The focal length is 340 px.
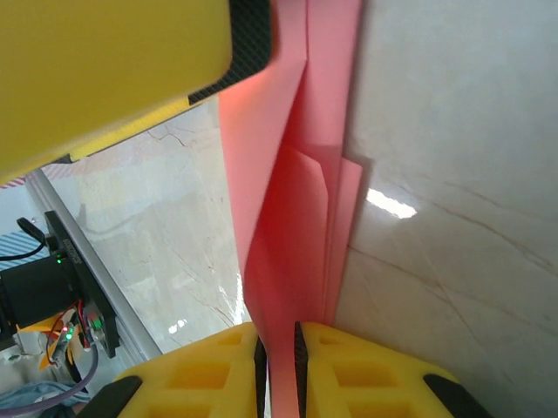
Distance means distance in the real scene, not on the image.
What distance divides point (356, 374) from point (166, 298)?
0.14 meters

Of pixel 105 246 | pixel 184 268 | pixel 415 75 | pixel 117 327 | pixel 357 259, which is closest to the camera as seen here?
pixel 415 75

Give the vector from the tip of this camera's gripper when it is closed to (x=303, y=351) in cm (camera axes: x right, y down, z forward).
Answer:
(0.5, -0.4, -1.8)

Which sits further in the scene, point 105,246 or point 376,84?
point 105,246

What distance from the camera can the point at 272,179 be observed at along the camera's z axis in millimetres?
87

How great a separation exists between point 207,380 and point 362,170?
54mm

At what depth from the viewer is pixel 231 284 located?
124 millimetres

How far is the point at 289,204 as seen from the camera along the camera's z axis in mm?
85

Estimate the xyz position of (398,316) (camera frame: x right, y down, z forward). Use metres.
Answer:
(0.026, 0.023, 0.072)

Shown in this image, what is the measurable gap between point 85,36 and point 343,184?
52 mm

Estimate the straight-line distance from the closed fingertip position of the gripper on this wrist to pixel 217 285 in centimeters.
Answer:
4.7

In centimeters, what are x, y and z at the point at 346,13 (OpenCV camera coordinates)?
(1.3, -3.5, 6.1)

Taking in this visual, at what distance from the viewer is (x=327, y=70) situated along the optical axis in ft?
0.22

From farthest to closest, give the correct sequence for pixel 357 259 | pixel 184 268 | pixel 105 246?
pixel 105 246, pixel 184 268, pixel 357 259

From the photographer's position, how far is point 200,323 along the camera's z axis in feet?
0.51

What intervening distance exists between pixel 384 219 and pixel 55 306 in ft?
1.23

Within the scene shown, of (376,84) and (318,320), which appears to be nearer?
(376,84)

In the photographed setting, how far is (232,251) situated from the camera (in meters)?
0.12

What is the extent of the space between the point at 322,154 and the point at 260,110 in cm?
2.1

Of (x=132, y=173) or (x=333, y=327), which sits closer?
(x=333, y=327)

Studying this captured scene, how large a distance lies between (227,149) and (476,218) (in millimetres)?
67

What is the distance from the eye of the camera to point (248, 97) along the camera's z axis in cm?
8.5

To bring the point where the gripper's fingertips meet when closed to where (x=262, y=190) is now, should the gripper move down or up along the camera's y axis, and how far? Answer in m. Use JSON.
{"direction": "up", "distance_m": 0.040}

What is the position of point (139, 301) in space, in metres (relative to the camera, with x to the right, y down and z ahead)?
(-0.090, 0.061, 0.226)

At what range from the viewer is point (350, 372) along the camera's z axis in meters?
0.07

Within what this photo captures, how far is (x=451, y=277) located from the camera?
6.1 centimetres

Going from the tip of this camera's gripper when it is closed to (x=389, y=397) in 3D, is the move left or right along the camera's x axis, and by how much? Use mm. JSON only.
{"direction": "right", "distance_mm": 18}
